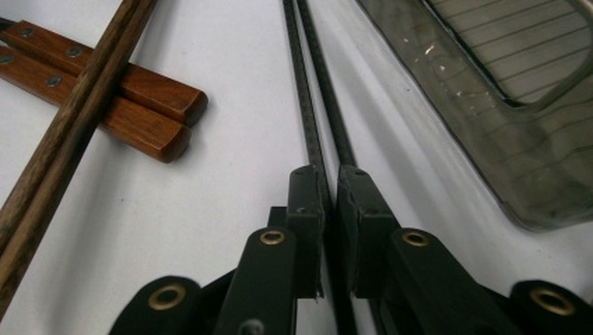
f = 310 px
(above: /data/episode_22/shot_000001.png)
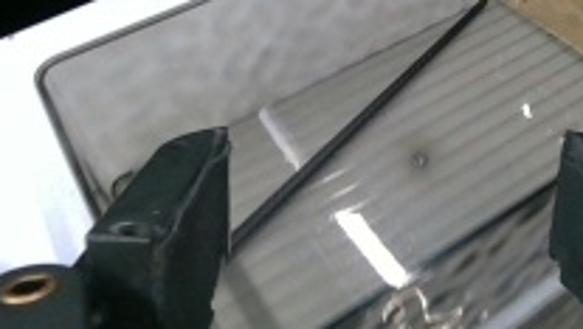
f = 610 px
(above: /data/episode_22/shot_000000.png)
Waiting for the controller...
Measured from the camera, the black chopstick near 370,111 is 30.0 centimeters away.
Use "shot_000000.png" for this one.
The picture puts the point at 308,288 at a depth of 24.9 centimeters.
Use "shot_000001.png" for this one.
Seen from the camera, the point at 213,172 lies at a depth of 11.9 centimeters.
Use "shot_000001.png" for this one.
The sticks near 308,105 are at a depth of 12.8 centimeters.
